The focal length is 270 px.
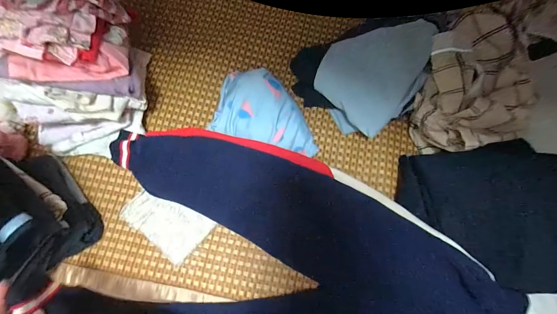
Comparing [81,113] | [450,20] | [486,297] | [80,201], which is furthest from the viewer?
[450,20]

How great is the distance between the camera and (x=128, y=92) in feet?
1.597

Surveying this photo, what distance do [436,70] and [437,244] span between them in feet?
1.139

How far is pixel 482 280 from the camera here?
42.6 centimetres

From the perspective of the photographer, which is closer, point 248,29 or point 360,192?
point 360,192

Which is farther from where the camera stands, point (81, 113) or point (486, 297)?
point (81, 113)

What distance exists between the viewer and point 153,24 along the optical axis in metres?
0.659

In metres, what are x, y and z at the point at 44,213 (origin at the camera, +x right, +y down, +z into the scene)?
(-0.376, 0.090, 0.428)

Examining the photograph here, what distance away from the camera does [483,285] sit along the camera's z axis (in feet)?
1.399

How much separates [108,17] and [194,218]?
1.286ft

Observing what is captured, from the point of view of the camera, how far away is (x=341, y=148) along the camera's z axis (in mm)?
596

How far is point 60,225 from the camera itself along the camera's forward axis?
440 mm

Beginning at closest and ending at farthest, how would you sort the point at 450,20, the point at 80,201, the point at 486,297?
1. the point at 486,297
2. the point at 80,201
3. the point at 450,20

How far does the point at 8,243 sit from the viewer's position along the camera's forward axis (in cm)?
35.5

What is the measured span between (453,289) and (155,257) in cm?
54.8

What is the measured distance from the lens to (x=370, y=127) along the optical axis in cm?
55.2

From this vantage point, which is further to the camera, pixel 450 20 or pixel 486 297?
pixel 450 20

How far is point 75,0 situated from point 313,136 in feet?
1.563

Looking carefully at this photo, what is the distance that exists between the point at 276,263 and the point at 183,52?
525mm

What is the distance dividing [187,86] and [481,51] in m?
0.638

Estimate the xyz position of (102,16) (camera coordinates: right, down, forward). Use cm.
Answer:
(-29.5, -23.5, 44.5)

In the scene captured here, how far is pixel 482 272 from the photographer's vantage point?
42.3cm

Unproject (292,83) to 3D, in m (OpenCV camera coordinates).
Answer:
(0.034, -0.175, 0.635)
